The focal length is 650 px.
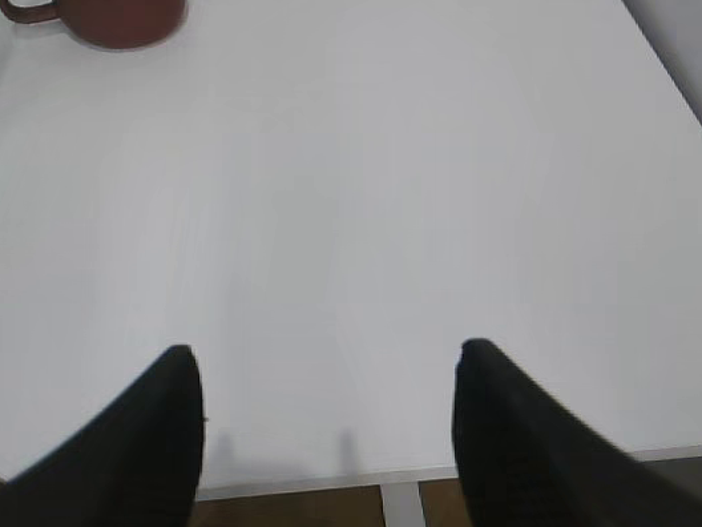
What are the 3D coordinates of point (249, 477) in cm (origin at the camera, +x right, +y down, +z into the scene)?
(-4.2, 8.8, 27.1)

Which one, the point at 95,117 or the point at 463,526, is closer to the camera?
the point at 463,526

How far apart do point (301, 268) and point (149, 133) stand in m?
0.132

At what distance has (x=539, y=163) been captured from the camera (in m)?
0.378

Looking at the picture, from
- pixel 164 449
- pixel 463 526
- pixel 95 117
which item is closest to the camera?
pixel 164 449

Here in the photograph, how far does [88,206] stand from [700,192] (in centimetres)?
33.5

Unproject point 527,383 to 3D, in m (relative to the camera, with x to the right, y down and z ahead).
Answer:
(0.027, 0.018, 0.101)

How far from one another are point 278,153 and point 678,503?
326mm

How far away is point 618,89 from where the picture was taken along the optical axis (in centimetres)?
41.6

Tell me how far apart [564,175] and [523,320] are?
0.336 ft

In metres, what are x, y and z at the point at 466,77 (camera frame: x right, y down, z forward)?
(0.074, -0.119, 0.419)

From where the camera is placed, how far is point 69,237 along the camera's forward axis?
33.7cm

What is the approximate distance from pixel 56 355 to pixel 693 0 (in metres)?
0.448

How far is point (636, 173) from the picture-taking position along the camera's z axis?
37.6cm

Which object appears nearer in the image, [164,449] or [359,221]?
[164,449]

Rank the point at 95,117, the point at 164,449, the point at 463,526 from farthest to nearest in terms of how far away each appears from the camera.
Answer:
the point at 95,117 > the point at 463,526 > the point at 164,449

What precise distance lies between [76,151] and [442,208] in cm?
21.0

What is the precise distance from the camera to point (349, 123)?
0.393 meters

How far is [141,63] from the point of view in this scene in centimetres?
41.8

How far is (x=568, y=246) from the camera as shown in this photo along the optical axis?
1.129 feet

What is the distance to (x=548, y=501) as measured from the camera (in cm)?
7.7

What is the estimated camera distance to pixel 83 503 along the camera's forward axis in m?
0.072
